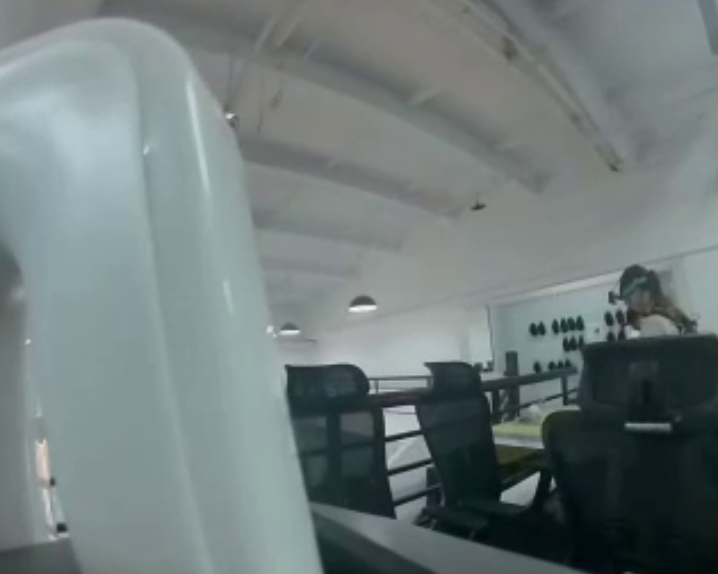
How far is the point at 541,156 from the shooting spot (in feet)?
14.251

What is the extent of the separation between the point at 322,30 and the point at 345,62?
0.396m

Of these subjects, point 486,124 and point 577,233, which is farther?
point 577,233

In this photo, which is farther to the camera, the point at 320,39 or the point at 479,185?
the point at 479,185

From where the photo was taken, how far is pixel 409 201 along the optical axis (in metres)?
5.178

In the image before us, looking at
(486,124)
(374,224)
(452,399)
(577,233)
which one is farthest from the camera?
(374,224)

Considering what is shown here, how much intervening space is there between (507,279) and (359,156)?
2.884m

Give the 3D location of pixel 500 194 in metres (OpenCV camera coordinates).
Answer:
(2.224, -1.442, 5.406)

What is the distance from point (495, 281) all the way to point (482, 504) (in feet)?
15.563

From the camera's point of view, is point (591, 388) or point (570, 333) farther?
point (570, 333)

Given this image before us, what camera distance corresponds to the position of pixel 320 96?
314.2cm

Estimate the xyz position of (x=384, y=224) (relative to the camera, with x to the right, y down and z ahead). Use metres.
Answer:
(0.439, -1.068, 5.980)

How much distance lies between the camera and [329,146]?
13.129 ft

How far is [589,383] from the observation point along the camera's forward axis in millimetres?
731

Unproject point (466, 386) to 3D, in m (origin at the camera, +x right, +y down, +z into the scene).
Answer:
(0.513, 0.451, 1.591)

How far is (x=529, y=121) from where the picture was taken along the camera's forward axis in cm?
368.1

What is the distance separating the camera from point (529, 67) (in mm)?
2633

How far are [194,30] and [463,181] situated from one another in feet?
12.957

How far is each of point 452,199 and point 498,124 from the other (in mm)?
1933

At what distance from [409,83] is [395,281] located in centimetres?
365.9

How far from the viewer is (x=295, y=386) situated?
3.719 feet

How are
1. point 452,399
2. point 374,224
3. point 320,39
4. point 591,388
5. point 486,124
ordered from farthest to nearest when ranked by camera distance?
point 374,224 → point 486,124 → point 320,39 → point 452,399 → point 591,388

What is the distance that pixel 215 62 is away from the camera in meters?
2.439
